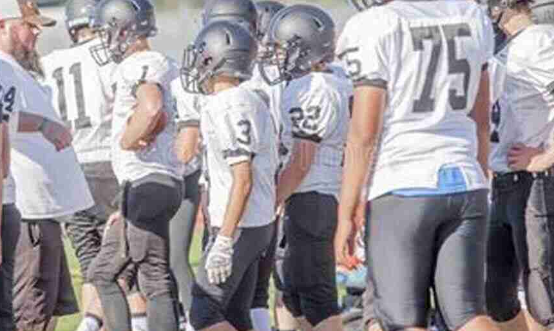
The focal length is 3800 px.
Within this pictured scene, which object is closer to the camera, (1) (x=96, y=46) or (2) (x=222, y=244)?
(2) (x=222, y=244)

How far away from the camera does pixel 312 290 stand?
17631 mm

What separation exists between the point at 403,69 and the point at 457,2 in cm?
46

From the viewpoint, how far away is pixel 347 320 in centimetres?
2259

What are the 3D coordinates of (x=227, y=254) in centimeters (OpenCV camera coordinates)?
(-21, 38, 1630)

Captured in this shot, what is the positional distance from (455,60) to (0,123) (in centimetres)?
214

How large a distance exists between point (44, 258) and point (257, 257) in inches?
46.8

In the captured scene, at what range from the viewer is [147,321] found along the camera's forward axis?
1942 centimetres

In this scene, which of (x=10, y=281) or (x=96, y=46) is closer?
(x=10, y=281)

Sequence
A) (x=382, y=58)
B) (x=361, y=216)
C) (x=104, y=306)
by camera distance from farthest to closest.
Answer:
(x=104, y=306) > (x=361, y=216) > (x=382, y=58)

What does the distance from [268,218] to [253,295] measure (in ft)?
3.42

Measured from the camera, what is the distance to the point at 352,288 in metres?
23.0

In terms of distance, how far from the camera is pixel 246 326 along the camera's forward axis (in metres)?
17.4

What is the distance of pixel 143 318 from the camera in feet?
68.6

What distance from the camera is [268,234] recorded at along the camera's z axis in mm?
16909

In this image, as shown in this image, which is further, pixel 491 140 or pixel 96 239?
pixel 96 239

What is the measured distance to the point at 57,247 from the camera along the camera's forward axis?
17.7m

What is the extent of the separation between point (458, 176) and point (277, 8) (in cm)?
902

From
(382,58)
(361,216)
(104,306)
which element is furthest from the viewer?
(104,306)

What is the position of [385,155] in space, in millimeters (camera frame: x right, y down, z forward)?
(387, -36, 13536)

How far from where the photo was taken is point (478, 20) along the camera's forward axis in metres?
13.7

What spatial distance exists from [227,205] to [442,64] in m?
2.95

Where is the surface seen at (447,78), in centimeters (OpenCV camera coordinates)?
(61, -31, 1353)
